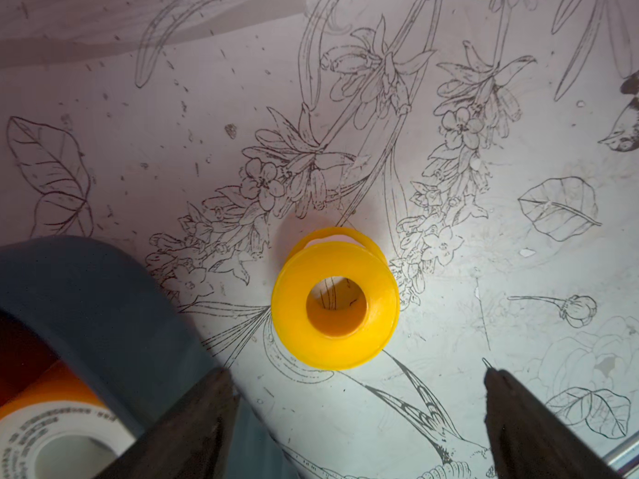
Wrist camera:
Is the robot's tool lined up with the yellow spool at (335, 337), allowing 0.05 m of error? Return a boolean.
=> true
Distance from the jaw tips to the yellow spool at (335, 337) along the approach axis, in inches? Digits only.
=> 1.5
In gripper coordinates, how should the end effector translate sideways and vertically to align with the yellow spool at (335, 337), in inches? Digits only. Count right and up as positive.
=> [-0.5, -0.9]
